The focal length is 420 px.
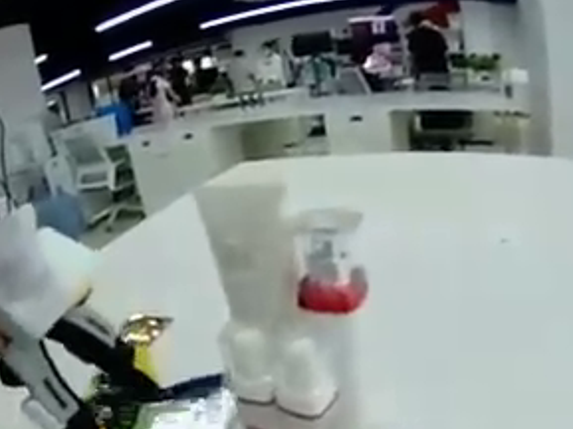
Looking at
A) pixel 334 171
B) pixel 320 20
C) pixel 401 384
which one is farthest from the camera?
pixel 320 20

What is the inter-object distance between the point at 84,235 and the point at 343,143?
2309mm

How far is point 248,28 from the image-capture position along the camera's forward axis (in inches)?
211.39

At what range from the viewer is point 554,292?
0.397m

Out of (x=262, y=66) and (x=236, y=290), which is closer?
(x=236, y=290)

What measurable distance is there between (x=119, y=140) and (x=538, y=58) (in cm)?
318.0

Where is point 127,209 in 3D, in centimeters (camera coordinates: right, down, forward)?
(-139.6, -7.6, 351.9)

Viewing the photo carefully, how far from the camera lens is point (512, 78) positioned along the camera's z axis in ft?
13.504

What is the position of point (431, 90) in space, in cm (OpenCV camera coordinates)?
(128.1, -113.7, 345.2)

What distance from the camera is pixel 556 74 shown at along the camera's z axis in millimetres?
2047

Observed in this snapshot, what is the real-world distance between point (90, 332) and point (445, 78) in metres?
3.878

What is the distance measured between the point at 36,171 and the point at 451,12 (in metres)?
5.192

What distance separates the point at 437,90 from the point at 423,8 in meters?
2.196

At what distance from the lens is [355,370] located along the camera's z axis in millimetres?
232

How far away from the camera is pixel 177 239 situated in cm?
73.1

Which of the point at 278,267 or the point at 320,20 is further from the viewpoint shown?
the point at 320,20

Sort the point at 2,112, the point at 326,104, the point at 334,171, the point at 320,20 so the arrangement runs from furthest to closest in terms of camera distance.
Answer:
1. the point at 320,20
2. the point at 2,112
3. the point at 326,104
4. the point at 334,171

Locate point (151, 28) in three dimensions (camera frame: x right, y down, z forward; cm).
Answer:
(-174.0, -260.7, 509.6)

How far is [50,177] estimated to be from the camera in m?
3.373

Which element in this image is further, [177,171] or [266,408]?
[177,171]

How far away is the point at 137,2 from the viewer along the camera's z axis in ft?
14.843

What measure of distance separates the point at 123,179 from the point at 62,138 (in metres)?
0.745

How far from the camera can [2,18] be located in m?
3.625
